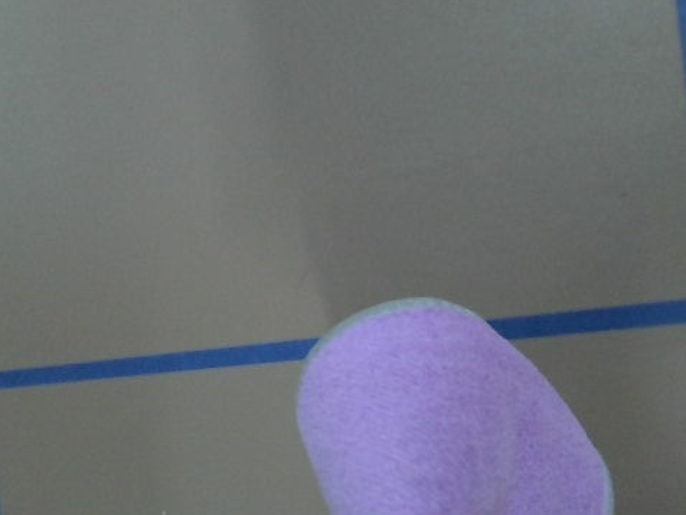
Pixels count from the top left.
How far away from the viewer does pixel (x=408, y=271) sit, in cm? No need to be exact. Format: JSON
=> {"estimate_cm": 31}
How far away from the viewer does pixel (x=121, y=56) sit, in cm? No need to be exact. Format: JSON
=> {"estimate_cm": 36}
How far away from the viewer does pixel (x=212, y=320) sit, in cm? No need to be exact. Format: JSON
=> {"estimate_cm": 34}
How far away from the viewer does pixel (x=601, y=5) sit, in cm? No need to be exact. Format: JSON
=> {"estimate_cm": 29}
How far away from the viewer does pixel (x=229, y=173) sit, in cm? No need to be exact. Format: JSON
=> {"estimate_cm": 34}
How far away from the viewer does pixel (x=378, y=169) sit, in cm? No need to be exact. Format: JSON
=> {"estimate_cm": 32}
